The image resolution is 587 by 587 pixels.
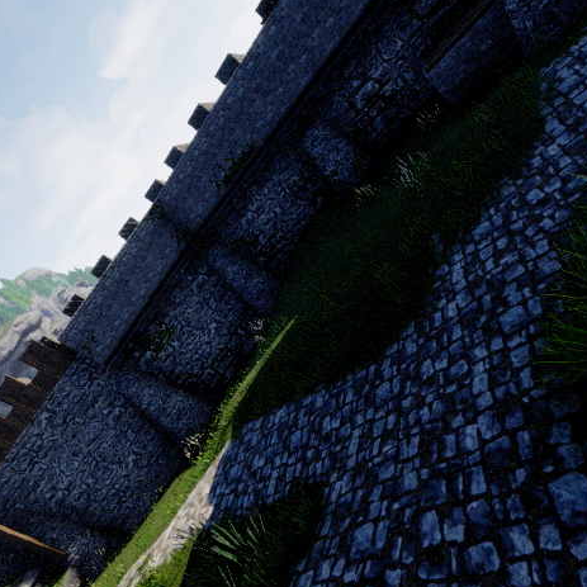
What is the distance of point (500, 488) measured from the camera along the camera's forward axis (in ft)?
15.9

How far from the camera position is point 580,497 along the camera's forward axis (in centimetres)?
417

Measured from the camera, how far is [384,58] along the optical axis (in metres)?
15.6

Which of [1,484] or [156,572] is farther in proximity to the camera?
[1,484]

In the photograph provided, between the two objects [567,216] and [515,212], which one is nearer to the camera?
[567,216]

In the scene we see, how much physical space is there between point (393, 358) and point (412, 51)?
12774mm

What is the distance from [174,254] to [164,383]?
278 inches

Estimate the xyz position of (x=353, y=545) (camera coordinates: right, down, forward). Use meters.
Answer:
(0.83, 3.56, 5.80)

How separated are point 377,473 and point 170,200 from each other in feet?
57.4

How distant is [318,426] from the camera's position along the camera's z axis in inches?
360

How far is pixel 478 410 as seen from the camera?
5800mm

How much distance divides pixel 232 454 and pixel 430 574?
812 centimetres

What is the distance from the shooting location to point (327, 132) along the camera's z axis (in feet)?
56.1

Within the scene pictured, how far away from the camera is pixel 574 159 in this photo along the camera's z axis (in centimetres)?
766

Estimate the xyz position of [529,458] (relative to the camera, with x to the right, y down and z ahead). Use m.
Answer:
(2.70, 1.90, 4.79)

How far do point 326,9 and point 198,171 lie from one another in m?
8.57

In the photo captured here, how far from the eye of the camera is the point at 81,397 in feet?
68.4

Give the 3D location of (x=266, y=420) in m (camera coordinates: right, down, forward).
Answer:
(-0.78, 3.55, 11.39)

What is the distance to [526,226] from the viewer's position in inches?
298

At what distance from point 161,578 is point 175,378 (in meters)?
12.7

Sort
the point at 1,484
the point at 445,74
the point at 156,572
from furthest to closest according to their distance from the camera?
the point at 1,484
the point at 445,74
the point at 156,572

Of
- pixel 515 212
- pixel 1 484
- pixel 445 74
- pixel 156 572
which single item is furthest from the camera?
pixel 1 484

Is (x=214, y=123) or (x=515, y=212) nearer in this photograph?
(x=515, y=212)
